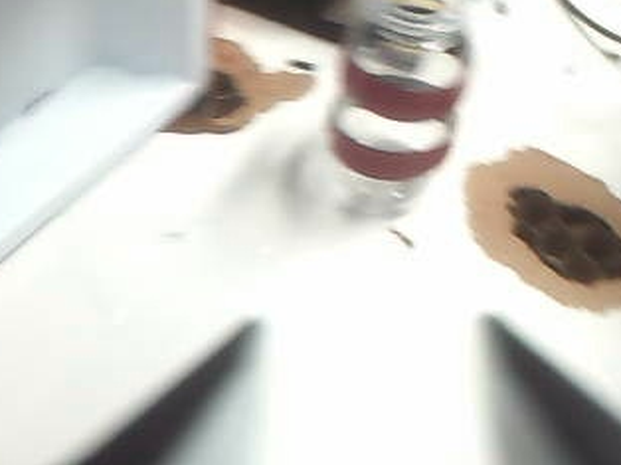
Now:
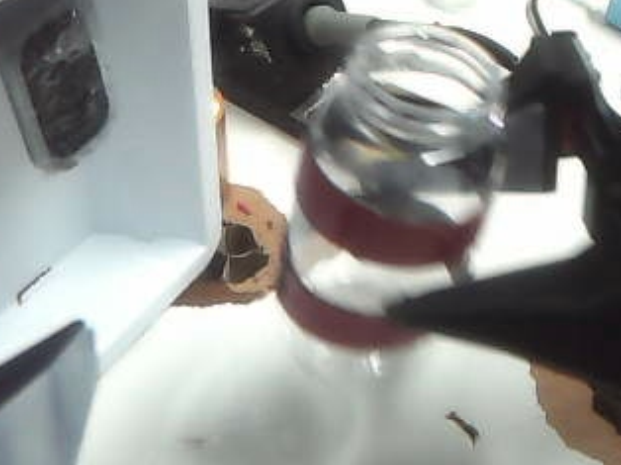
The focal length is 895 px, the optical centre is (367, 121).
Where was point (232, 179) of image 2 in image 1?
[216, 31]
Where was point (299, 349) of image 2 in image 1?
[269, 171]
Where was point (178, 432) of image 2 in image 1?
[162, 228]
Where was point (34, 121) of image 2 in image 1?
out of view
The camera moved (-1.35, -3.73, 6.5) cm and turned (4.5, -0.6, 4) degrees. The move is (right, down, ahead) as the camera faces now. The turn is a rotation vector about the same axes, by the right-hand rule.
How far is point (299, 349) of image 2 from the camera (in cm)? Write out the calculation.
Match in image 1: (269, 171)
Lens distortion: small
With the camera's turn undone = (269, 171) rotated by (-4.5, 0.6, -4) degrees = (284, 248)
Shift in y = 248 − 349 = -101 px
Pixels from centre = 248 − 121 = 127 px
Depth = (focal length × move down − pixels from centre × move ahead) ÷ shift = (895 × (-3.73) − 127 × 6.5) ÷ (-101) = (-3338.35 − 825.5) ÷ (-101) = -4163.85 ÷ (-101) = 41.2 cm
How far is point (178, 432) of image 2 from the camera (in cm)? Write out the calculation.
Match in image 1: (162, 228)
Lens distortion: small
With the camera's turn undone = (162, 228) rotated by (-4.5, 0.6, -4) degrees = (180, 314)
Shift in y = 314 − 432 = -118 px
Pixels from centre = 314 − 121 = 193 px
Depth = (focal length × move down − pixels from centre × move ahead) ÷ shift = (895 × (-3.73) − 193 × 6.5) ÷ (-118) = (-3338.35 − 1254.5) ÷ (-118) = -4592.85 ÷ (-118) = 38.9 cm
